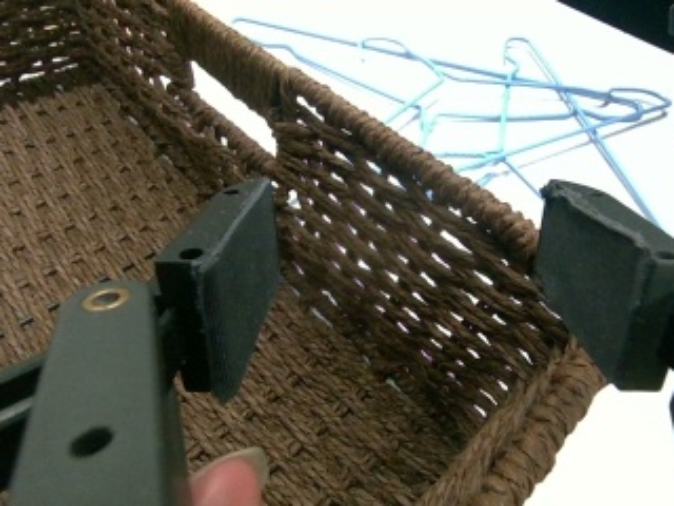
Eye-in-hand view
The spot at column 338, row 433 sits 19.8 centimetres from the camera.
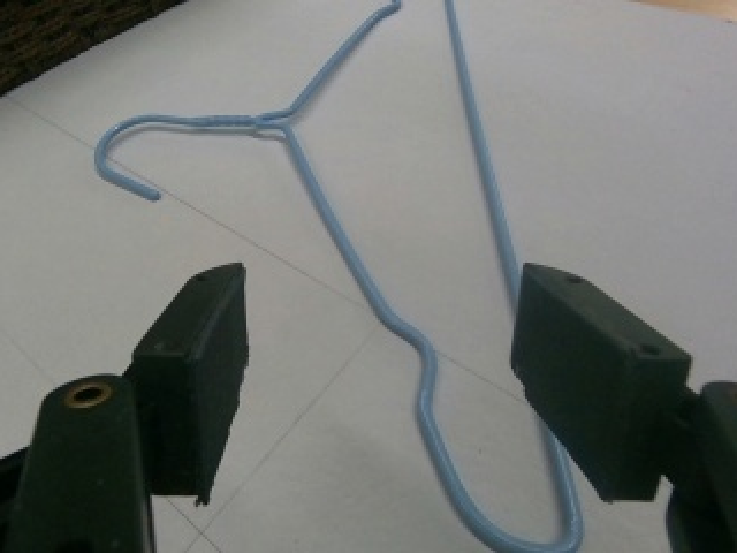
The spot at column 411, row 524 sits 14.5 centimetres from the camera.
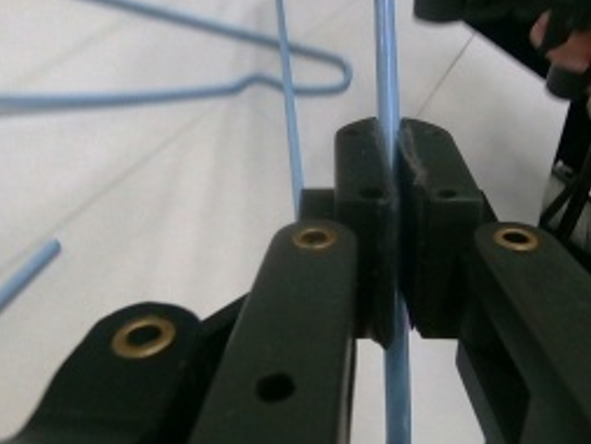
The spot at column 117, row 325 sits 6.7 centimetres from the camera.
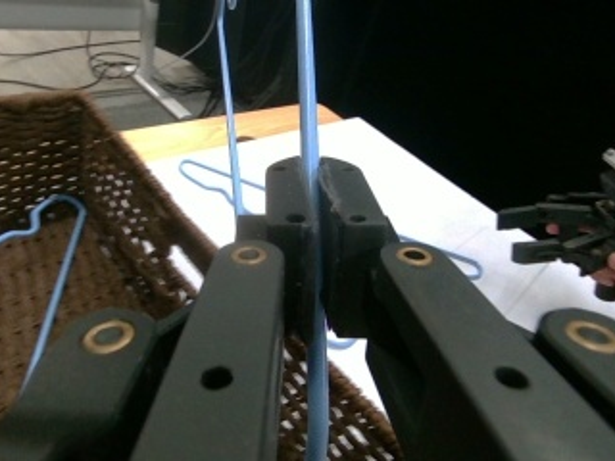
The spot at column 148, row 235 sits 30.7 centimetres from the camera.
